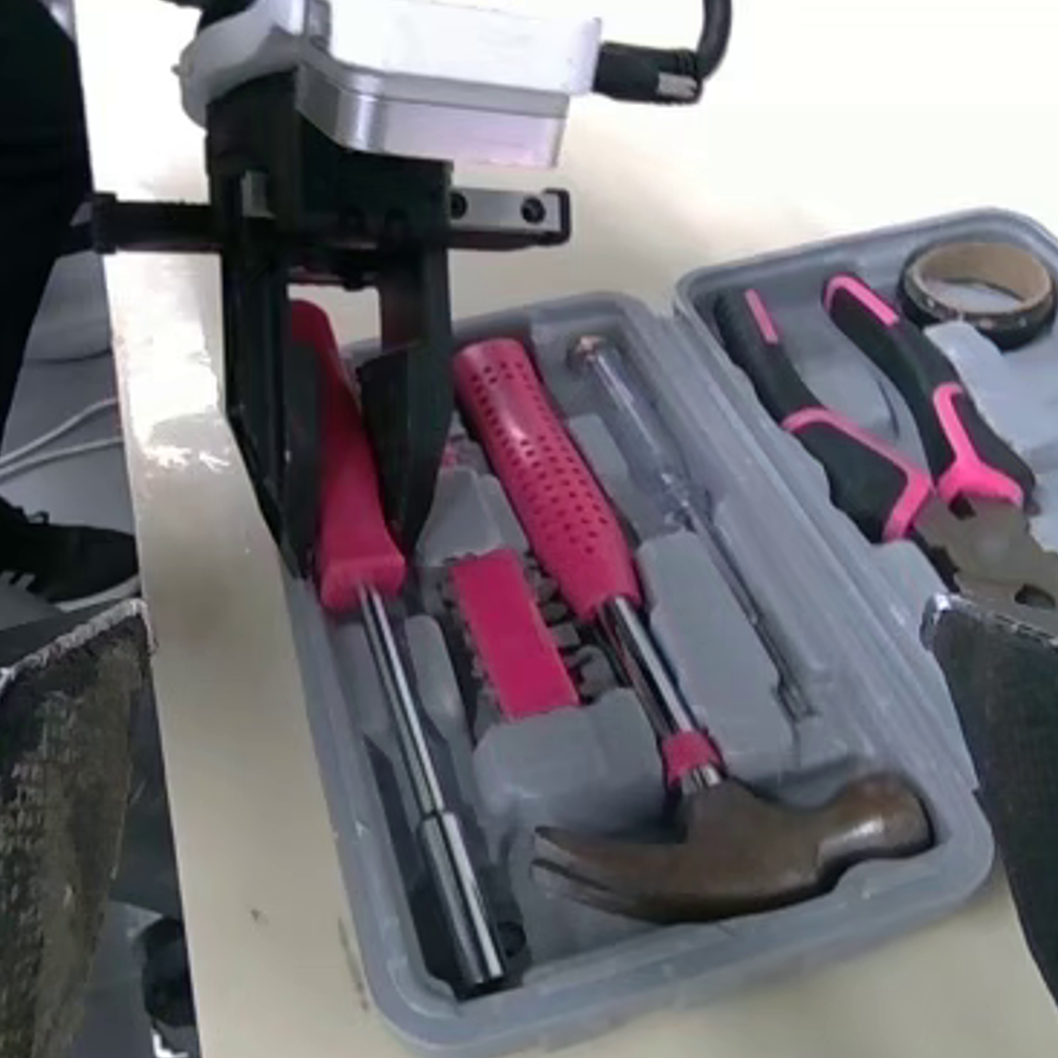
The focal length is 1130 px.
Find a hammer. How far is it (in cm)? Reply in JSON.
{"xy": [741, 854], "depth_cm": 21.5}
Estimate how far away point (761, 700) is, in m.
0.241
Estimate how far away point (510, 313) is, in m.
0.326
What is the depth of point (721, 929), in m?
0.206
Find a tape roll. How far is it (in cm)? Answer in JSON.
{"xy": [992, 284], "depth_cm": 32.6}
